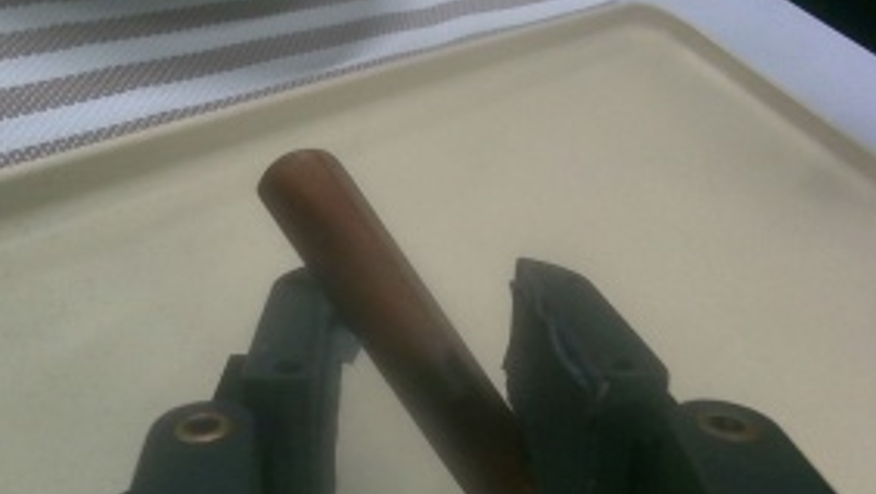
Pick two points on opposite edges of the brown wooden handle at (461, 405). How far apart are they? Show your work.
Physical span ≈ 1.1 cm
Edges: (424, 431), (493, 383)
Apparent span = √((493 − 424)² + (431 − 383)²) = 84 px
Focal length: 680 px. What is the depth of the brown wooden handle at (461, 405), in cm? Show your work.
Distance from the camera = focal length × physical span / apparent span = 680 × 1.1 / 84 = 8.9 cm
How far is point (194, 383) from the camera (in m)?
0.138
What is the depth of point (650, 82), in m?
0.307
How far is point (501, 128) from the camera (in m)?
0.239
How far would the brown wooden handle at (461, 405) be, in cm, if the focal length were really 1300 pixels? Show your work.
Distance from the camera = focal length × physical span / apparent span = 1300 × 1.1 / 84 = 17.0 cm
